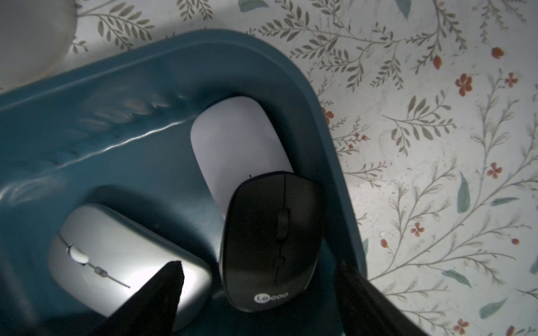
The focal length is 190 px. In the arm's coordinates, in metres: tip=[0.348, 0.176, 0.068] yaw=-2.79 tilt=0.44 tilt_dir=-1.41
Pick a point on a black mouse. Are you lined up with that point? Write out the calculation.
Black mouse: at (273, 229)
Going straight down, the gripper lands at: (261, 267)
Error right in the picture ≈ 0.005 m
Error up in the picture ≈ 0.020 m
Picture right, in the arm's axes = (cos(yaw), sin(yaw)) = (cos(-2.79), sin(-2.79)) = (-0.939, -0.344)
Picture up, in the arm's axes = (-sin(yaw), cos(yaw)) = (0.344, -0.939)
Move = error right × picture right + error up × picture up = 0.005 × (-0.939, -0.344) + 0.020 × (0.344, -0.939) = (0.002, -0.020) m
Goal = tip + move = (0.348, 0.176) + (0.002, -0.020) = (0.350, 0.156) m
Distance to move = √(0.002² + (-0.020)²) = 0.02010 m
Lined up (within 0.02 m)? 0.02010 ≥ 0.02, so no
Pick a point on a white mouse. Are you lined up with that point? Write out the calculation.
White mouse: at (238, 148)
Going straight down, the gripper lands at: (261, 267)
Error right in the picture ≈ -0.013 m
Error up in the picture ≈ 0.060 m
Picture right, in the arm's axes = (cos(yaw), sin(yaw)) = (cos(-2.79), sin(-2.79)) = (-0.939, -0.344)
Picture up, in the arm's axes = (-sin(yaw), cos(yaw)) = (0.344, -0.939)
Move = error right × picture right + error up × picture up = -0.013 × (-0.939, -0.344) + 0.060 × (0.344, -0.939) = (0.033, -0.052) m
Goal = tip + move = (0.348, 0.176) + (0.033, -0.052) = (0.381, 0.124) m
Distance to move = √(0.033² + (-0.052)²) = 0.062 m
Lined up (within 0.02 m)? 0.062 ≥ 0.02, so no
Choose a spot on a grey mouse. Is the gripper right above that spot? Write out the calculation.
Grey mouse: at (107, 254)
Going straight down, the gripper lands at: (261, 267)
Error right in the picture ≈ -0.096 m
Error up in the picture ≈ -0.004 m
Picture right, in the arm's axes = (cos(yaw), sin(yaw)) = (cos(-2.79), sin(-2.79)) = (-0.939, -0.344)
Picture up, in the arm's axes = (-sin(yaw), cos(yaw)) = (0.344, -0.939)
Move = error right × picture right + error up × picture up = -0.096 × (-0.939, -0.344) + (-0.004) × (0.344, -0.939) = (0.089, 0.037) m
Goal = tip + move = (0.348, 0.176) + (0.089, 0.037) = (0.437, 0.213) m
Distance to move = √(0.089² + 0.037²) = 0.096 m
Lined up (within 0.02 m)? 0.096 ≥ 0.02, so no
